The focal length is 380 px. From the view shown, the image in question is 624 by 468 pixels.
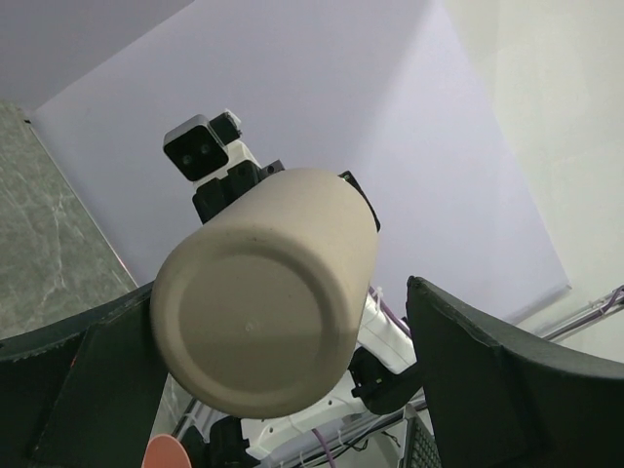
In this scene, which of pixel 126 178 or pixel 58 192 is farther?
pixel 126 178

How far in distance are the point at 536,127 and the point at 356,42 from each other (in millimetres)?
460

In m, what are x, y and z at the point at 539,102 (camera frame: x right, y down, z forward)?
(0.526, -0.307, 0.867)

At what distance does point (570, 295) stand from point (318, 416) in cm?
74.7

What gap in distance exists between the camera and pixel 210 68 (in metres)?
0.81

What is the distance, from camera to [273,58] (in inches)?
31.94

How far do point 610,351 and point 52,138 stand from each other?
4.666 ft

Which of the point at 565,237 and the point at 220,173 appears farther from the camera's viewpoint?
the point at 565,237

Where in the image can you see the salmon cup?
(168, 454)

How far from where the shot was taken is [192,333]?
10.8 cm

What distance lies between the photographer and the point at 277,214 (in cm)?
10.7

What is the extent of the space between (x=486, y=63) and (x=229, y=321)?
94.5 centimetres

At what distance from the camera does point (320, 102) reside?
0.83 metres

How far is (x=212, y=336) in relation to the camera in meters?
0.11

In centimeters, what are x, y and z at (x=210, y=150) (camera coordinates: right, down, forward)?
(-8.3, -7.1, 31.4)

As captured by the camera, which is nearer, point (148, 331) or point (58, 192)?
point (148, 331)

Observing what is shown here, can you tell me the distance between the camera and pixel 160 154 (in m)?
0.84

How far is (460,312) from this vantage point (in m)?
0.10
